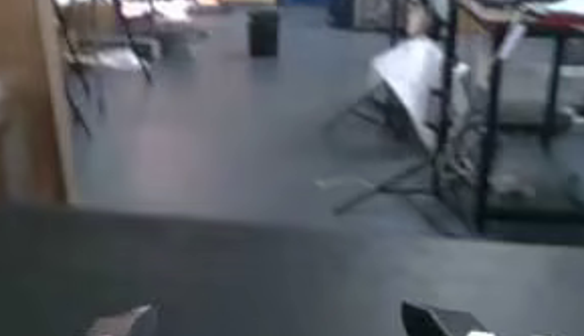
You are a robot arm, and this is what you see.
In this image, the depth of point <178, 79> is roughly 4.43 metres.
The distance from point <366, 266> to point <178, 79> is 4.02 metres.
Between point <81, 225> and point <296, 106>, the one lying at greater depth is point <296, 106>.
In camera coordinates, point <158, 102> has a depth of 3.96 metres.
When point <21, 81> and point <51, 310> are compared by distance to the camera, the closer is point <51, 310>.
From where the picture was taken, point <366, 266> is about 0.55 metres away.
